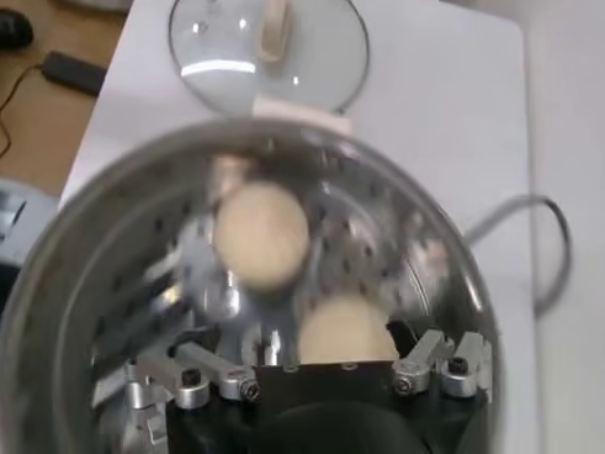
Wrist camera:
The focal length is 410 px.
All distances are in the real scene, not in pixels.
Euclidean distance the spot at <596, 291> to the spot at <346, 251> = 35 centimetres
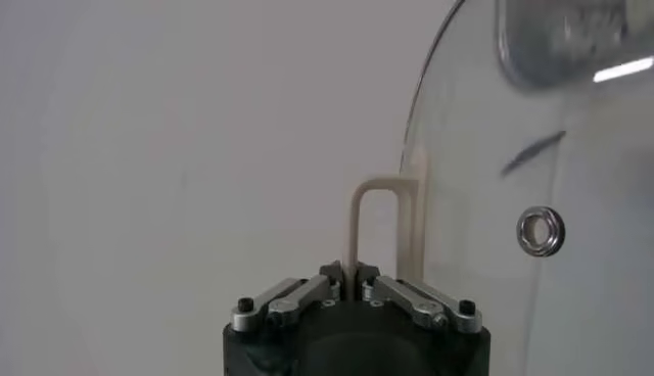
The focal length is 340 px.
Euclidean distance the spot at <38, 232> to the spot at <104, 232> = 12 centimetres
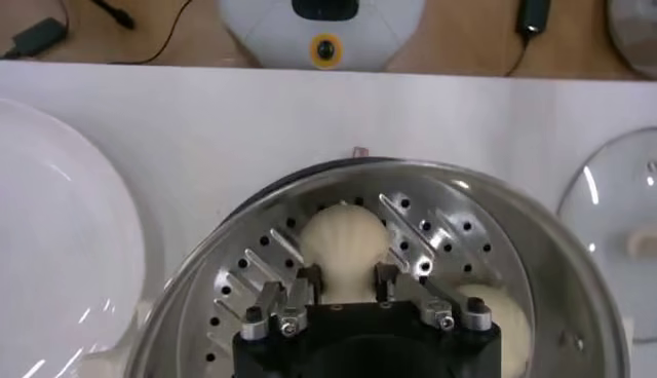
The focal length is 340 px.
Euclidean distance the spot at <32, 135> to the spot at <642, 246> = 70 centimetres
